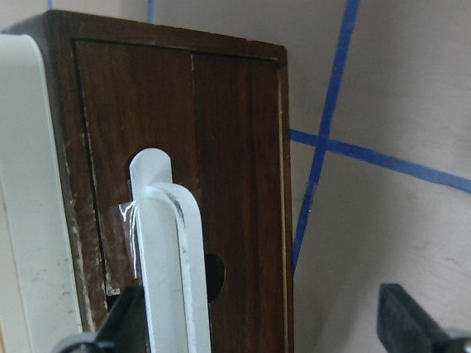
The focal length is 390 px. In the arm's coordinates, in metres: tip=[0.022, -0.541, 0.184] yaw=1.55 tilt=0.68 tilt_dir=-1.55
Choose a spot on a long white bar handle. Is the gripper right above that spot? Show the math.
Long white bar handle: at (169, 272)
Going straight down, the gripper lands at: (401, 202)
Error right in the image ≈ -0.092 m
Error up in the image ≈ -0.028 m
Image right, in the arm's axes = (cos(yaw), sin(yaw)) = (cos(1.55), sin(1.55)) = (0.021, 1.000)
Image up, in the arm's axes = (-sin(yaw), cos(yaw)) = (-1.000, 0.021)
Move = error right · image right + error up · image up = -0.092 · (0.021, 1.000) + (-0.028) · (-1.000, 0.021) = (0.026, -0.093) m
New position = tip + move = (0.022, -0.541) + (0.026, -0.093) = (0.048, -0.634) m
Distance to move = √(0.026² + (-0.093)²) = 0.097 m
Lined up (within 0.02 m)? 0.097 ≥ 0.02, so no
